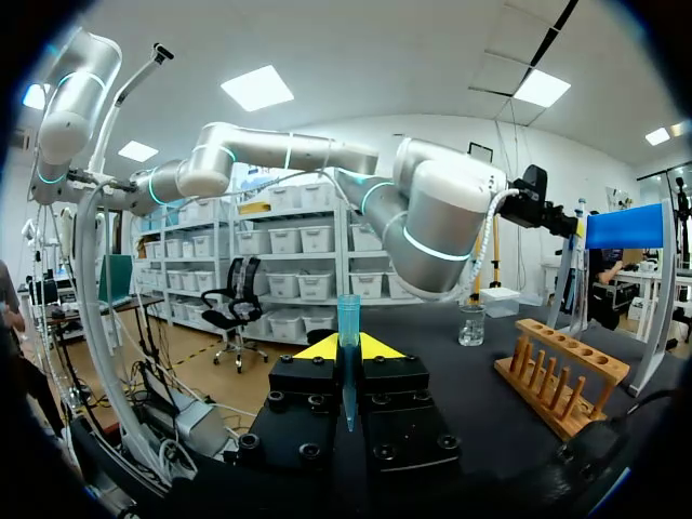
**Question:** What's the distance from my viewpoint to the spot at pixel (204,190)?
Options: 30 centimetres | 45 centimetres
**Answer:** 45 centimetres

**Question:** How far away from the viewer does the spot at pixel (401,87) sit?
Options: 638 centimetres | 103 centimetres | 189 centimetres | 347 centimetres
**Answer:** 189 centimetres

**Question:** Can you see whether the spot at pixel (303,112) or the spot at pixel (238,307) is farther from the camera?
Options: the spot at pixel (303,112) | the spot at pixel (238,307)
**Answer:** the spot at pixel (303,112)

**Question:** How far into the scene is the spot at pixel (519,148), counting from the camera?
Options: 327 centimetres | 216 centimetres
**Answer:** 216 centimetres

